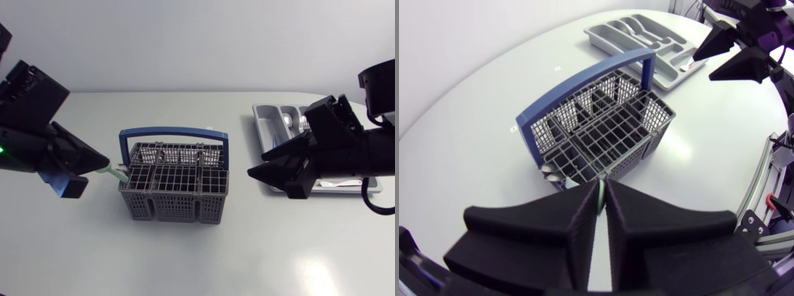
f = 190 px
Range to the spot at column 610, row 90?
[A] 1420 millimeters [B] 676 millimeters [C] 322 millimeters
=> [C] 322 millimeters
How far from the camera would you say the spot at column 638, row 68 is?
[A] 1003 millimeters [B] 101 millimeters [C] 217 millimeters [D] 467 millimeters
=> [D] 467 millimeters
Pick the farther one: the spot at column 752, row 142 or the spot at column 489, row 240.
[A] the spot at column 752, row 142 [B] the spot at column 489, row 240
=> [A] the spot at column 752, row 142
